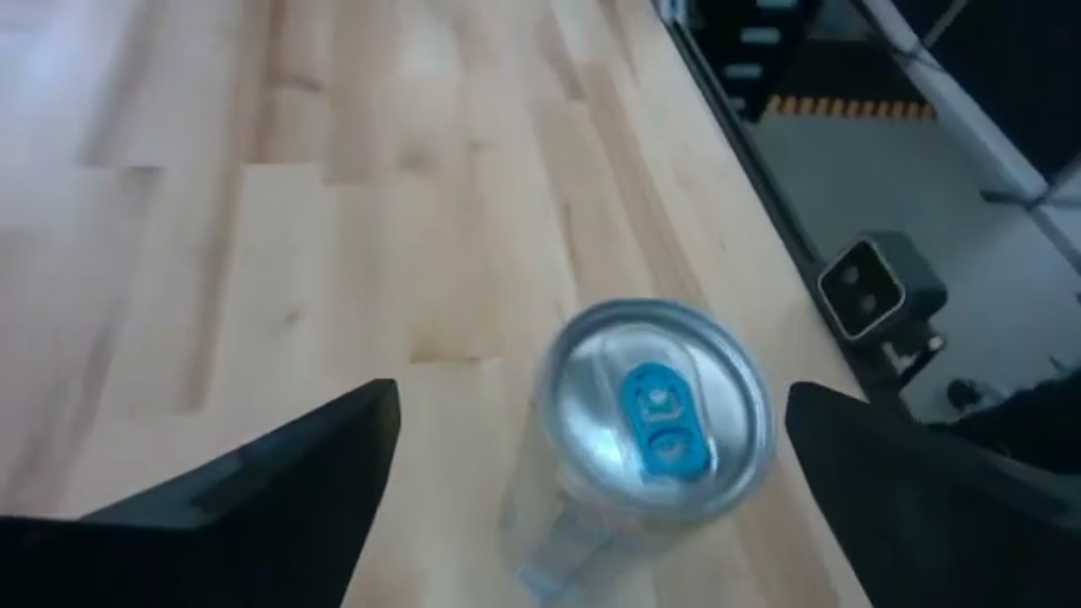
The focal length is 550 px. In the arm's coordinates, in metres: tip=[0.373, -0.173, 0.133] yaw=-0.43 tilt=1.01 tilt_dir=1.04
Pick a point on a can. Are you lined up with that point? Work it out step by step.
Can: at (647, 438)
Going straight down, the gripper lands at: (589, 418)
Error right in the picture ≈ 0.012 m
Error up in the picture ≈ -0.004 m
Picture right, in the arm's axes = (cos(yaw), sin(yaw)) = (cos(-0.43), sin(-0.43)) = (0.909, -0.417)
Picture up, in the arm's axes = (-sin(yaw), cos(yaw)) = (0.417, 0.909)
Move = error right × picture right + error up × picture up = 0.012 × (0.909, -0.417) + (-0.004) × (0.417, 0.909) = (0.009, -0.009) m
Goal = tip + move = (0.373, -0.173) + (0.009, -0.009) = (0.382, -0.182) m
Length of the move = √(0.009² + (-0.009)²) = 0.013 m
Lined up (within 0.02 m)? 0.013 < 0.02, so yes
